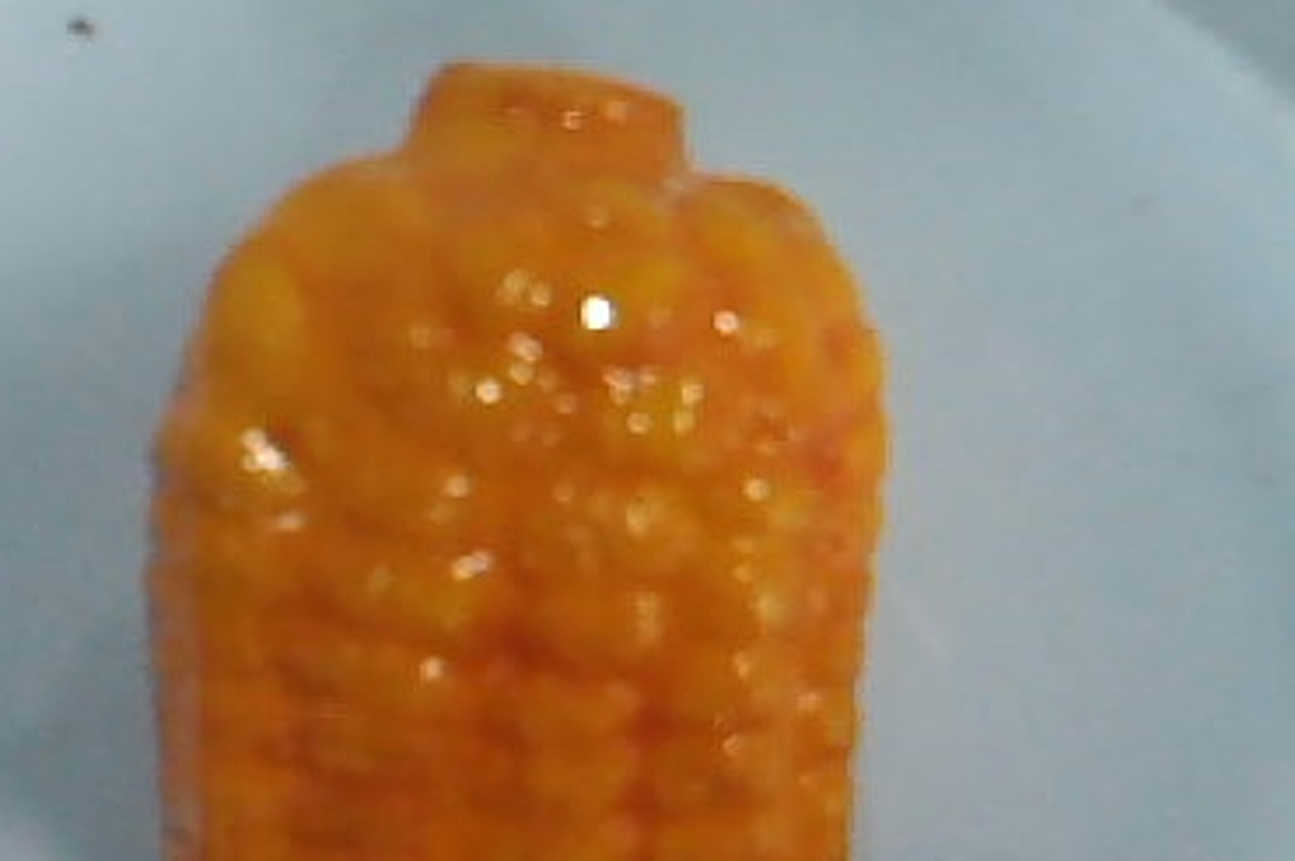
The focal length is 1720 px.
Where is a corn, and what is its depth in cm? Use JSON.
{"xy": [512, 512], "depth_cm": 8.9}
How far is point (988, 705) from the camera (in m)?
0.14
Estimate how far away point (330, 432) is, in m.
0.09
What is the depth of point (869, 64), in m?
0.13
